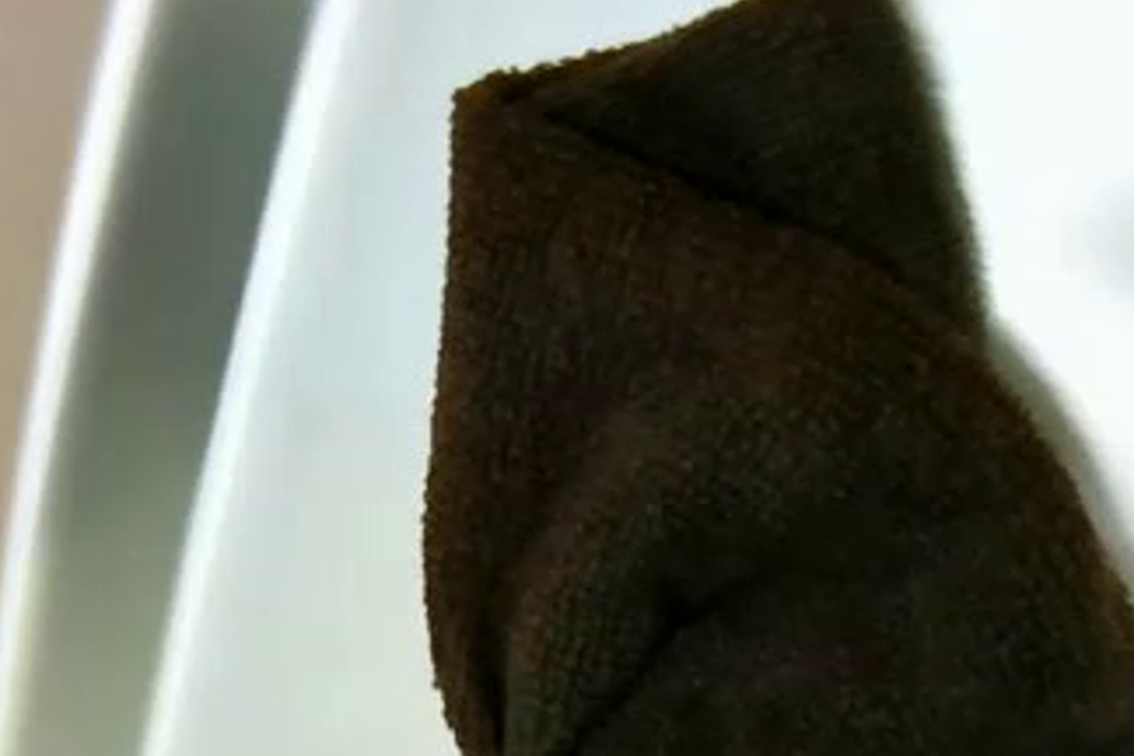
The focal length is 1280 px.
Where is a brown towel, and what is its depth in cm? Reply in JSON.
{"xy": [768, 561], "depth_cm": 12.2}
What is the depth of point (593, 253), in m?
0.127
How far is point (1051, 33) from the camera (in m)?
0.134
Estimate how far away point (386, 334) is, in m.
0.176
